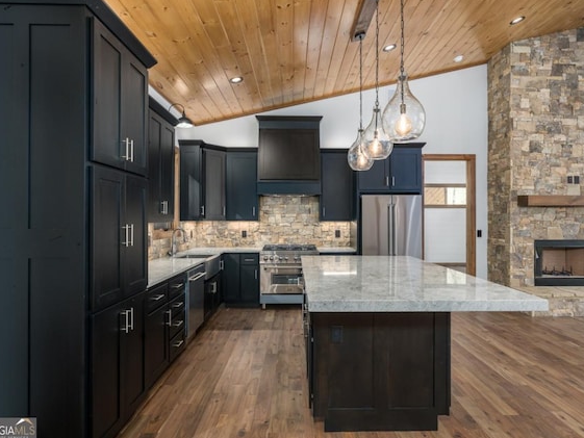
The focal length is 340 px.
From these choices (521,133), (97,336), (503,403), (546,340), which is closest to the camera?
(97,336)

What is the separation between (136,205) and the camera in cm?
228

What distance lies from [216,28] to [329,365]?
2857mm

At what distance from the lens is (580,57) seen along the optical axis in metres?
4.72

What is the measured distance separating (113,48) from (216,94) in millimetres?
2616

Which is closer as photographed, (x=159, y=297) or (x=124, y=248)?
(x=124, y=248)

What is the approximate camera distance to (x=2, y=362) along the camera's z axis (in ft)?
5.66

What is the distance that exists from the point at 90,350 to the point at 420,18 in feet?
13.4

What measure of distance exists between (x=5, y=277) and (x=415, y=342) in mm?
2282

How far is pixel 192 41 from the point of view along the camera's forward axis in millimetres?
3083

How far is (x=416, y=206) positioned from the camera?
4.89 metres

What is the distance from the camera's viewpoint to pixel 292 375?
2965 millimetres

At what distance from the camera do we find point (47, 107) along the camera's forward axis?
173 cm

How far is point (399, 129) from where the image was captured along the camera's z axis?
2119 mm

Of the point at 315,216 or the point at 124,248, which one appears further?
the point at 315,216

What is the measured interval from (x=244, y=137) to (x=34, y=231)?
418 centimetres

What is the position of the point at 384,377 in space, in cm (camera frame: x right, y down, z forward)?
(58, 100, 211)

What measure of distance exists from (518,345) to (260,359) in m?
2.74

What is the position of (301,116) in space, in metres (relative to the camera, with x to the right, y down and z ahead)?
(0.15, -1.62, 5.33)

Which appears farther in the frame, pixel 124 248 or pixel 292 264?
pixel 292 264

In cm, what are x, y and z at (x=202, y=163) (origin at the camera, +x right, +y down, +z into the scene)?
(-132, -82, 507)

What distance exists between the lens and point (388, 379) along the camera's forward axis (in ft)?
6.93

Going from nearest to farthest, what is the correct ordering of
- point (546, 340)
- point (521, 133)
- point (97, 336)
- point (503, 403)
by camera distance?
point (97, 336) → point (503, 403) → point (546, 340) → point (521, 133)
